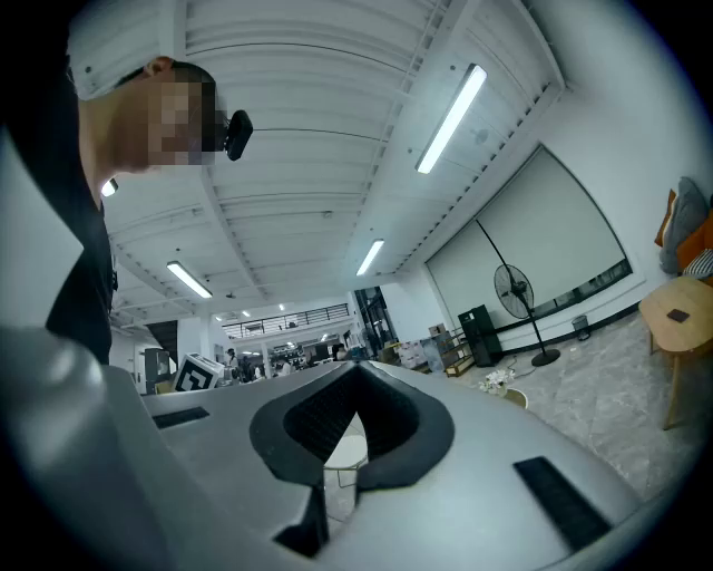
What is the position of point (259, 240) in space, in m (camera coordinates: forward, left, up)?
(2.364, 1.518, 0.658)

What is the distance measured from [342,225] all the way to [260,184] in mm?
1416

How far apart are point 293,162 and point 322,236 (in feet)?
4.61

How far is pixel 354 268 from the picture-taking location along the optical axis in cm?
419.3

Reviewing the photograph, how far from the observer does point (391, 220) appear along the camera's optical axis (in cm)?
293.5

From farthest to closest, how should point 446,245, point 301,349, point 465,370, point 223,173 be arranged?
point 301,349, point 446,245, point 465,370, point 223,173

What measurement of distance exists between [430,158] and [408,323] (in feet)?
15.54

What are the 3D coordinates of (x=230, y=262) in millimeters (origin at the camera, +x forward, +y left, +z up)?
(2552, 2230, 354)

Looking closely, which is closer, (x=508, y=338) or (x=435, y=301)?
(x=508, y=338)

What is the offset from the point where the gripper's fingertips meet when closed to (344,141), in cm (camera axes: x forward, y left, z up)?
(133.7, 11.9, 151.8)

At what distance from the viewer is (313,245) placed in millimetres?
2966

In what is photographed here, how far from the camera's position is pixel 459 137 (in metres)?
1.60

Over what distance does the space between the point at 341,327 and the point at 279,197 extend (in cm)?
522.7

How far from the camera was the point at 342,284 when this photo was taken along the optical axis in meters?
4.80

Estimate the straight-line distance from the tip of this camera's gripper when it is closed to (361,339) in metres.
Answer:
6.39

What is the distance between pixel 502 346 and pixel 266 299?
531.6 cm

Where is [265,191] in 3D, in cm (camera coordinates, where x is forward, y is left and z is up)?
(168.1, 105.9, 106.2)

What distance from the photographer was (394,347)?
19.300 ft

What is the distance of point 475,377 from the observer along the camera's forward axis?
2.28 meters

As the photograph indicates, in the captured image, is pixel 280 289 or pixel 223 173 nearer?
pixel 223 173

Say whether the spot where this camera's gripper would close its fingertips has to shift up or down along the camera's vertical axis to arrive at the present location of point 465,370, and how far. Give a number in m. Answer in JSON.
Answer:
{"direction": "down", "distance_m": 1.667}

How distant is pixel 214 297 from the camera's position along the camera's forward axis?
3357mm

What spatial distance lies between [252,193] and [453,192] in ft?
10.48

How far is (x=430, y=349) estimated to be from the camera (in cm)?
364.6

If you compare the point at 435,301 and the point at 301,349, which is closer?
the point at 435,301

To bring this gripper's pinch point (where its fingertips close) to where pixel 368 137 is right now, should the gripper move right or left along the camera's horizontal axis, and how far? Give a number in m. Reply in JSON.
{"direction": "right", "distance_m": 0.126}

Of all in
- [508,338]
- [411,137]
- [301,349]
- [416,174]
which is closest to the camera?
[411,137]
